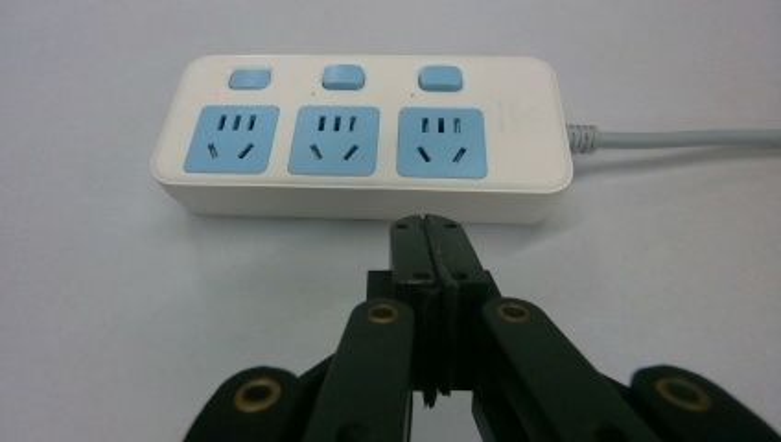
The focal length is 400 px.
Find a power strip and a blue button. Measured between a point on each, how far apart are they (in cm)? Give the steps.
Power strip: pixel (361, 137), depth ≈ 16.0 cm
Blue button: pixel (441, 78), depth ≈ 16.9 cm
Gap in the image plane ≈ 4.2 cm
Depth gap = 16.9 − 16.0 = 0.9 cm
Total distance = √(gap in the image plane² + depth gap²) = √(4.2² + 0.9²) = 4.3 cm
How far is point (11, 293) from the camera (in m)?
0.167
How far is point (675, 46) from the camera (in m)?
0.218
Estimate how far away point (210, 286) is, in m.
0.165
